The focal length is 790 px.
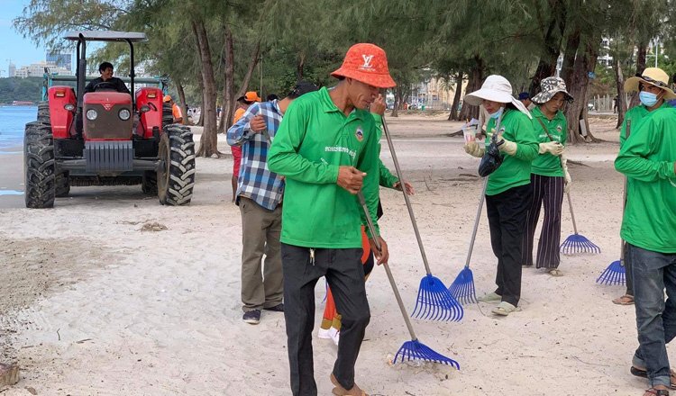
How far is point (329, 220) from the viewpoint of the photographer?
13.4 feet

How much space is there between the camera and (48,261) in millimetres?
8508

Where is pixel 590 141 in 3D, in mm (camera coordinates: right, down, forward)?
(9487, -2114, 29547)

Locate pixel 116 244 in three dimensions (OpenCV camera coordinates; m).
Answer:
(-2.68, 0.56, 9.52)

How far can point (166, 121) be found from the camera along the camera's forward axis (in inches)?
583

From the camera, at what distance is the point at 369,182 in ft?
15.2

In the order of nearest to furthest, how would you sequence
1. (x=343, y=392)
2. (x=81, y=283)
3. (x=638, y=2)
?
(x=343, y=392) → (x=81, y=283) → (x=638, y=2)

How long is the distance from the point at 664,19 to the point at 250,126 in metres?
13.7

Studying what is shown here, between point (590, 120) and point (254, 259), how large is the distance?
156ft

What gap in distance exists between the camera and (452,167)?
1959cm

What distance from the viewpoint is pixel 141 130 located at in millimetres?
13242

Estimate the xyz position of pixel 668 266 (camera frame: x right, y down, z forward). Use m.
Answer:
(1.95, 0.41, 4.64)

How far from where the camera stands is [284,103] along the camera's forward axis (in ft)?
20.0

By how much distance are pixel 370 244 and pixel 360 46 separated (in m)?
1.20

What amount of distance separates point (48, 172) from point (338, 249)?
8750 millimetres

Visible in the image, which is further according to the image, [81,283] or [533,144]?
[81,283]

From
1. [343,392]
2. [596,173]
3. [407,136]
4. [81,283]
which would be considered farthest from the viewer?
[407,136]

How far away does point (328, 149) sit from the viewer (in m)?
4.07

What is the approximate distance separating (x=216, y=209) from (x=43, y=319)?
242 inches

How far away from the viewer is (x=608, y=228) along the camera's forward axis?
34.5ft

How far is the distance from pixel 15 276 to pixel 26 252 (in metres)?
1.31

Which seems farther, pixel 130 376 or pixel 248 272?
pixel 248 272

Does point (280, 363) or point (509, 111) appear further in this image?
point (509, 111)
